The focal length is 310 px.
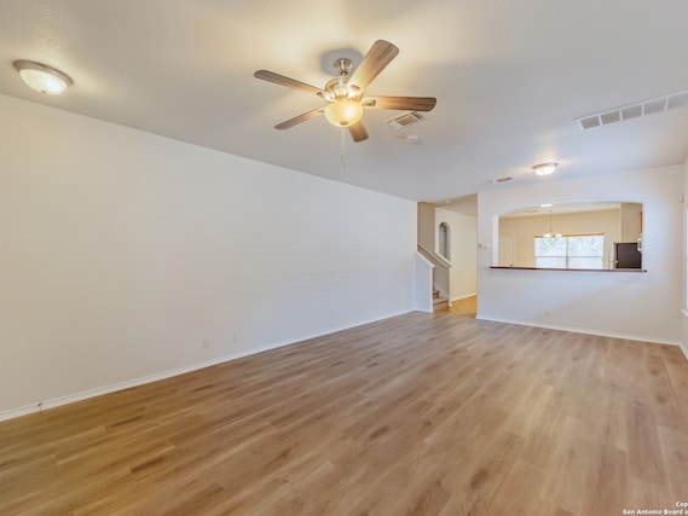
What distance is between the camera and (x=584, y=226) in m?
9.46

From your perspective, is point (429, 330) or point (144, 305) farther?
point (429, 330)

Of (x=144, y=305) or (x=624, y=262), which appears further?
(x=624, y=262)

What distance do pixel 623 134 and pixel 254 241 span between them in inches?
175

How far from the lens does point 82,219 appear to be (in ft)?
9.37

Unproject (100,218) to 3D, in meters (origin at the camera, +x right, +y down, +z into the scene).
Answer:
(-2.38, -0.39, 2.95)

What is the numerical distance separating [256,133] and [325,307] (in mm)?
2971

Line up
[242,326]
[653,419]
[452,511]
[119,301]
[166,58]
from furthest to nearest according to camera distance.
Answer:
[242,326] > [119,301] > [653,419] > [166,58] > [452,511]

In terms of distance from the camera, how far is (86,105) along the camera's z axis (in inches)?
105

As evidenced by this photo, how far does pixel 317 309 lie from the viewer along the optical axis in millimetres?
5033

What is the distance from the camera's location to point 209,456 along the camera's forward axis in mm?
2059

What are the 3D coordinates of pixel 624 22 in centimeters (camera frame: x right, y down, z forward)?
(157, -132, 173)

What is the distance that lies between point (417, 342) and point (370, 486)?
3.03 metres

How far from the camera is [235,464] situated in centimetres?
198

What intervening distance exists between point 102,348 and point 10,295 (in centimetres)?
84

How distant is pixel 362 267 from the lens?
232 inches

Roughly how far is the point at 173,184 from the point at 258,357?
93.1 inches

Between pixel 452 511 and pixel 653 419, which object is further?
pixel 653 419

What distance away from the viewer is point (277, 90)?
7.86ft

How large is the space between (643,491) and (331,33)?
3188 millimetres

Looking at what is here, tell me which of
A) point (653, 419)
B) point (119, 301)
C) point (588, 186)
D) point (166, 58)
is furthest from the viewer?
point (588, 186)

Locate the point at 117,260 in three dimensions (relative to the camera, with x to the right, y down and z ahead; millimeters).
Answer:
(-2283, 25, 3045)

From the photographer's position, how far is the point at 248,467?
77.0 inches
